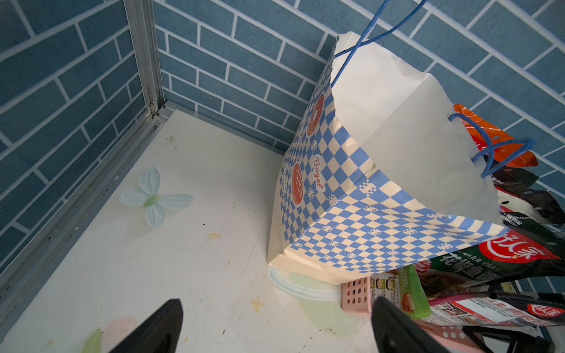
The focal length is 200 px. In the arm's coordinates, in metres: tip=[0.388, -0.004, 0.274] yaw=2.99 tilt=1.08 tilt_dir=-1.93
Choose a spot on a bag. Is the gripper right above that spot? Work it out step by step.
Bag: pixel (410, 153)
Going straight down, the gripper lands at: (213, 317)
Error right in the picture: about 0.265 m
Error up in the picture: about 0.219 m
Picture right, in the arm's axes = (cos(yaw), sin(yaw)) = (cos(2.99), sin(2.99)) = (-0.989, 0.151)
Picture up, in the arm's axes = (-sin(yaw), cos(yaw)) = (-0.151, -0.989)
Move = error right * picture right + error up * picture up = 0.265 * (-0.989, 0.151) + 0.219 * (-0.151, -0.989) = (-0.295, -0.177) m
New position = tip + move = (0.388, -0.004) + (-0.295, -0.177) = (0.093, -0.181) m
Distance to move = sqrt((-0.295)^2 + (-0.177)^2) = 0.344 m
Lined up (within 0.02 m)? 0.344 >= 0.02, so no
